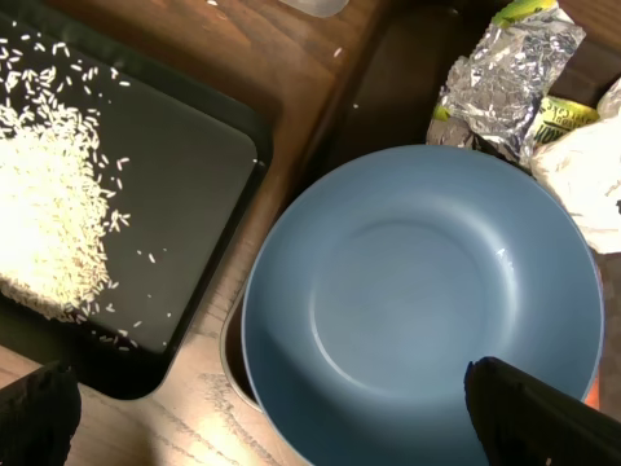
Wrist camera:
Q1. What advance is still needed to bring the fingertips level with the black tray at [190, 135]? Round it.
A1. Approximately 8 inches

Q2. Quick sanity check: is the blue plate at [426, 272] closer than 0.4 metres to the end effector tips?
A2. Yes

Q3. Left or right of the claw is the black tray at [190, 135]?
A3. Left

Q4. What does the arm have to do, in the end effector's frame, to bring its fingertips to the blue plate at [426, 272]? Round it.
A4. Right by 4 inches / down by 3 inches / forward by 7 inches

